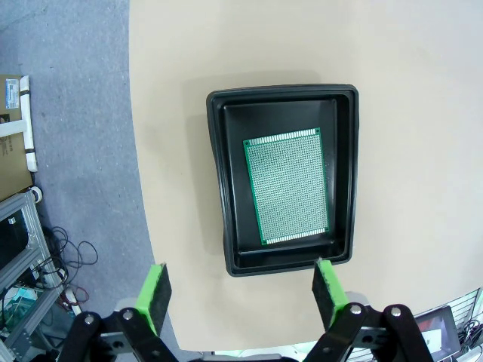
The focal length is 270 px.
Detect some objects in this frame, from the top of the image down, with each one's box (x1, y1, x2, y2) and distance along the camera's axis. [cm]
1. white tube: [20, 75, 38, 172]; 96.2 cm
2. black plastic tray: [207, 84, 358, 276]; 25.8 cm
3. green perforated circuit board: [244, 128, 329, 244]; 27.8 cm
4. black cable: [39, 226, 99, 289]; 126.7 cm
5. black cable: [32, 256, 69, 290]; 108.4 cm
6. white tube: [65, 287, 82, 315]; 134.8 cm

